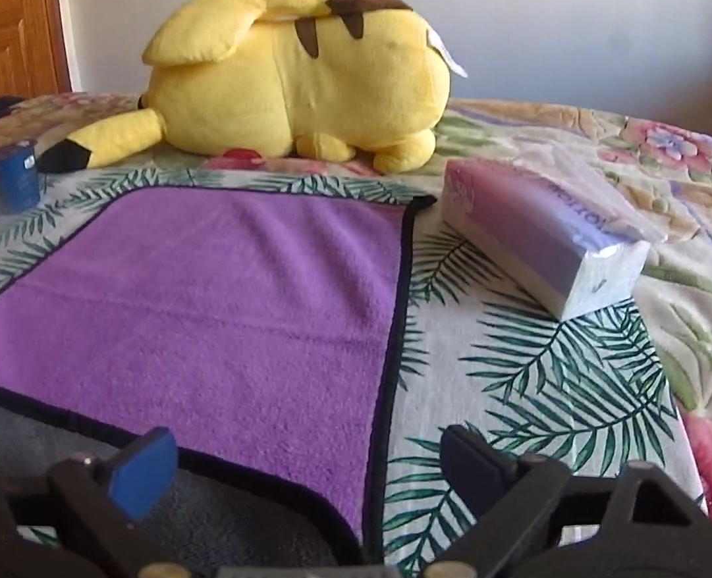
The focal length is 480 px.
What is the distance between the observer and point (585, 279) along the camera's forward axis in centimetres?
27.8

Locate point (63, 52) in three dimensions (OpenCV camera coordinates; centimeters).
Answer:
(-105.6, -90.8, 142.1)

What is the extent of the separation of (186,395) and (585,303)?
0.805 ft

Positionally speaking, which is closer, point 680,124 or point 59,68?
point 680,124

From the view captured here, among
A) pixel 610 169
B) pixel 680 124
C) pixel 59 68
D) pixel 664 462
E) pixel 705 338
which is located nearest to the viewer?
pixel 664 462

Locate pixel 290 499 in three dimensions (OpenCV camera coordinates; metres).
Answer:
(-0.021, 0.070, 0.151)

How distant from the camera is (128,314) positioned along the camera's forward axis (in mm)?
272

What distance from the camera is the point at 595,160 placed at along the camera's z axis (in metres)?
0.61

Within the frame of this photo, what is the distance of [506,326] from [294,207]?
201 millimetres

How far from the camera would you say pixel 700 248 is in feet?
1.42

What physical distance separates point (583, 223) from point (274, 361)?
20.6 cm

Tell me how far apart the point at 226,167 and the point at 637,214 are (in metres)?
0.41

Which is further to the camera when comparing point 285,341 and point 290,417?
point 285,341

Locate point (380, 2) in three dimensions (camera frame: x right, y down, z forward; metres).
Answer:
(0.035, -0.333, 0.498)

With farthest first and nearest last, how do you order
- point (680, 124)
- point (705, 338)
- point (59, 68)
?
1. point (59, 68)
2. point (680, 124)
3. point (705, 338)

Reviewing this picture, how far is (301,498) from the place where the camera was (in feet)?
0.49

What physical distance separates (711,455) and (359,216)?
1.010ft

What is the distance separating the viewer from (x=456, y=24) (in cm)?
128.6

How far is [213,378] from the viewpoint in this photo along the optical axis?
0.23 m

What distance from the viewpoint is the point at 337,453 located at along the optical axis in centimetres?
20.3

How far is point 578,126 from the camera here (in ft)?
2.31

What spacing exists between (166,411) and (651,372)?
0.28 meters

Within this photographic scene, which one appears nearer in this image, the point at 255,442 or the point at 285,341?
the point at 255,442
